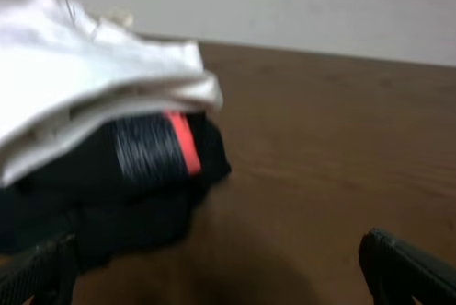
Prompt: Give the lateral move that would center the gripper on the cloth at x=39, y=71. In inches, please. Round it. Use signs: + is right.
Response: -4

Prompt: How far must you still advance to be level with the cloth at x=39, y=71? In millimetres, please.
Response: 88

